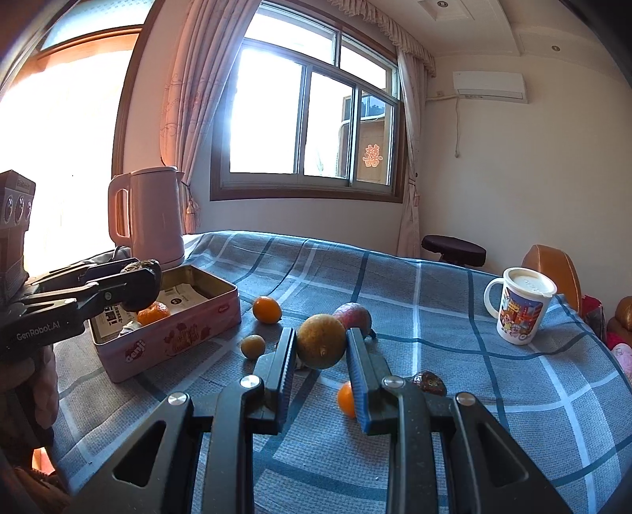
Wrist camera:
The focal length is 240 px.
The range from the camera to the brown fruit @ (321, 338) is 11.0 cm.
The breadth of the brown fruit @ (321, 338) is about 2.4 cm.
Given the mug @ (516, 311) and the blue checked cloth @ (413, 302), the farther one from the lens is the blue checked cloth.
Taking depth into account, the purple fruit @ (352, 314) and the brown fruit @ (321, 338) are 17.0 cm apart.
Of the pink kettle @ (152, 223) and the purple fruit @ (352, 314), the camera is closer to the purple fruit.
